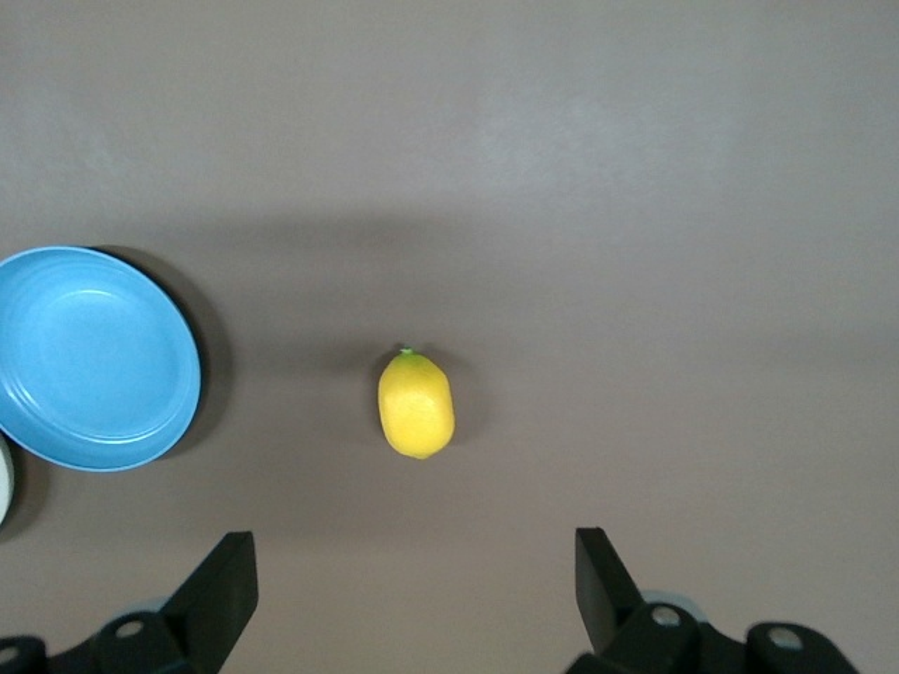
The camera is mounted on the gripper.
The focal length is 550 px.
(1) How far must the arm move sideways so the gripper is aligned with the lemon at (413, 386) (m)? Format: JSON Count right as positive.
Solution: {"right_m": -0.017}
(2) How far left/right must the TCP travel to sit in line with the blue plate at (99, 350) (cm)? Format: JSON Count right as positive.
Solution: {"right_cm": -29.3}
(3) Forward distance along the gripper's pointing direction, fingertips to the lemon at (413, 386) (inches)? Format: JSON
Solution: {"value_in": 10.1}
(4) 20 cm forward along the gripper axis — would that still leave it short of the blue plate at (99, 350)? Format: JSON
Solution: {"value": true}
